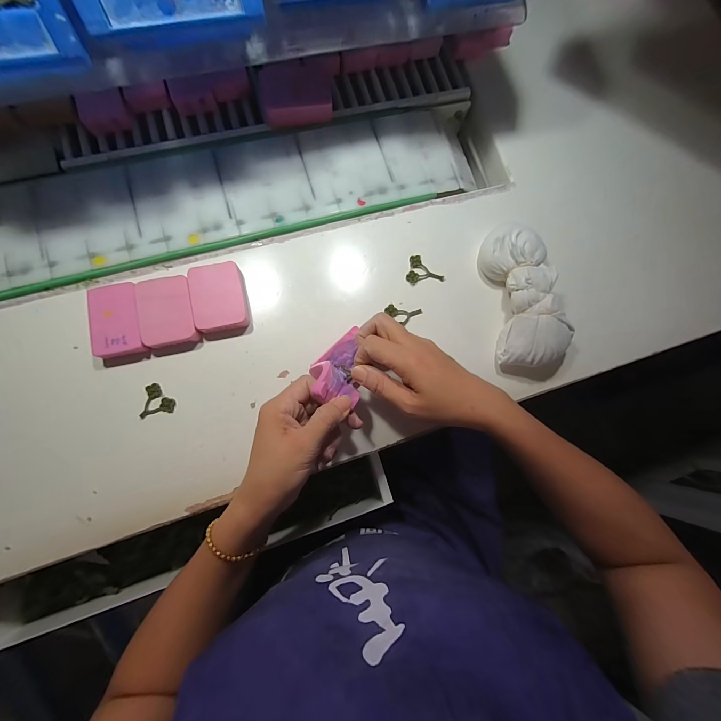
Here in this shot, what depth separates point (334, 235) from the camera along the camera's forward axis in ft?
2.477

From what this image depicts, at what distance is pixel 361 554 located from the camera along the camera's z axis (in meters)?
0.314

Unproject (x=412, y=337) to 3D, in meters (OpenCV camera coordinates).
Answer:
(0.047, -0.021, 0.280)

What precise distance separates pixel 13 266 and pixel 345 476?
420 mm

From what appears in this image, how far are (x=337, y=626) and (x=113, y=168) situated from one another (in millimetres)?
488

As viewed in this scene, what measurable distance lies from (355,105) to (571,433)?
54.06 inches

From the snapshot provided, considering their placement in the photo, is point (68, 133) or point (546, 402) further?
point (546, 402)

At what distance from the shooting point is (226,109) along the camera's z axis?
0.364 meters

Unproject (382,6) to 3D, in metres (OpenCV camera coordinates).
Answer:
(0.020, -0.321, 0.279)

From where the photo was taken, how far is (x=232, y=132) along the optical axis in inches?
14.19

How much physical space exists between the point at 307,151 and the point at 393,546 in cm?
45.4

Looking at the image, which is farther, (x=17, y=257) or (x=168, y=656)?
(x=17, y=257)

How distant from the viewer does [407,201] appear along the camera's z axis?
36.9cm

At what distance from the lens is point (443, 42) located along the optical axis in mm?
397

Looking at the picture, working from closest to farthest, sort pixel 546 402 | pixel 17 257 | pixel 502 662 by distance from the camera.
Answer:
pixel 502 662, pixel 17 257, pixel 546 402

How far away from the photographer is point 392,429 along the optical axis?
33.0 centimetres

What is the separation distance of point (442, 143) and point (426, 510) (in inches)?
18.99

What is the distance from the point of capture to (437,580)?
24.8cm

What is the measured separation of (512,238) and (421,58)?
0.925 ft

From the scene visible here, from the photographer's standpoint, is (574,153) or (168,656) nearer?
(168,656)

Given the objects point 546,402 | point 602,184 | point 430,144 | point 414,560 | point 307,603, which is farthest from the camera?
point 546,402

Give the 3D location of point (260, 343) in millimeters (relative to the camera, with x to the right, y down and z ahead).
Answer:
(-239, -41, 734)

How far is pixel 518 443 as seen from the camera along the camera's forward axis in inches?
10.40
